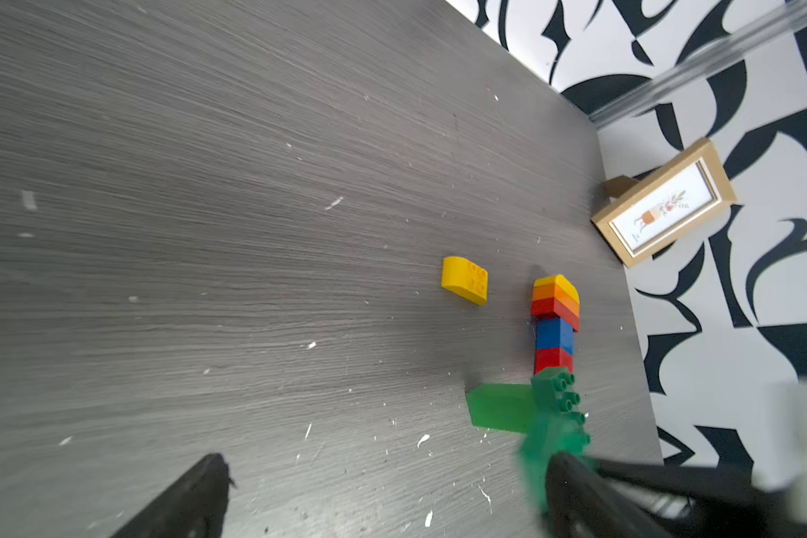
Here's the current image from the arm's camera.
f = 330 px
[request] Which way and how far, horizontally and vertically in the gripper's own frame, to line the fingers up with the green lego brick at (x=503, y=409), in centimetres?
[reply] Move the gripper 11.3 centimetres to the right and 14.8 centimetres down.
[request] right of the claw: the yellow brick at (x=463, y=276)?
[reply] Yes
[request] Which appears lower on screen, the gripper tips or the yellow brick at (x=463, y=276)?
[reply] In the photo, the gripper tips appear lower than the yellow brick at (x=463, y=276).
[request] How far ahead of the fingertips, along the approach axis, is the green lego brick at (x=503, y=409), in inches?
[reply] 6.5 inches in the pointing direction.
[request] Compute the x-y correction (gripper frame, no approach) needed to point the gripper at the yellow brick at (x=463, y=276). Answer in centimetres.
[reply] The in-plane displacement from the gripper axis to the yellow brick at (x=463, y=276) amounts to 8.6 centimetres to the right and 6.2 centimetres down.
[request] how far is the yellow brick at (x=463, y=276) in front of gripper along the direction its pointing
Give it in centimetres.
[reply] Approx. 25.3 centimetres.
